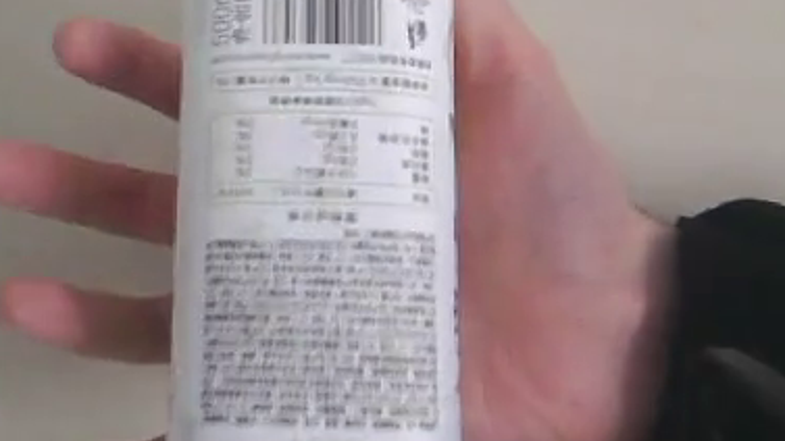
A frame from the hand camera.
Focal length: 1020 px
Relative to my fingers, the palm at column 546, row 283 is on my right.
The forward offset of the bottle at column 323, row 263 from the gripper's fingertips along the tool axis is 4 centimetres.
The palm at column 546, row 283 lies ahead of the gripper tips, along the gripper axis, by 9 centimetres.
